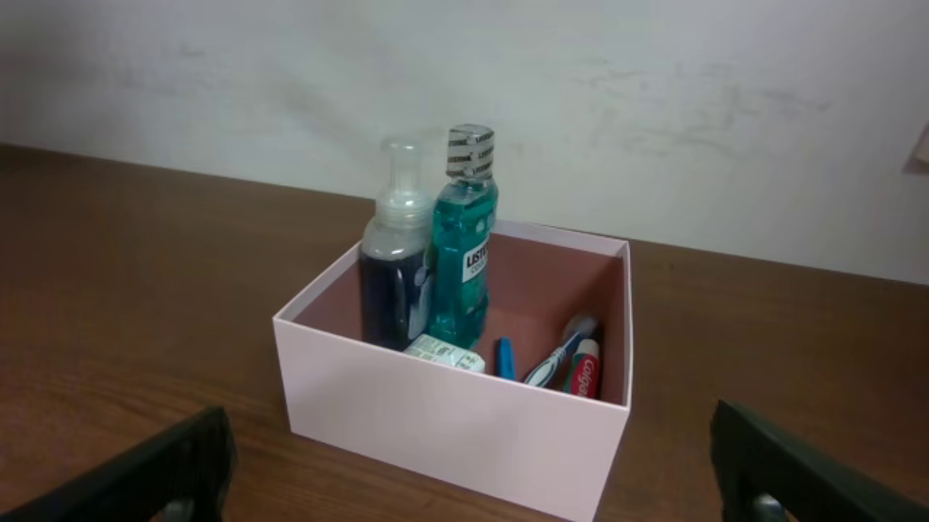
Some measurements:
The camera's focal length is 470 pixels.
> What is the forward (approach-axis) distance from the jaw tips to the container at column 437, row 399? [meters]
0.122 meters more.
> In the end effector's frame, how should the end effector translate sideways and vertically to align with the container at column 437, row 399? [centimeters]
Go 1.3 centimeters to the left and 9.7 centimeters down.
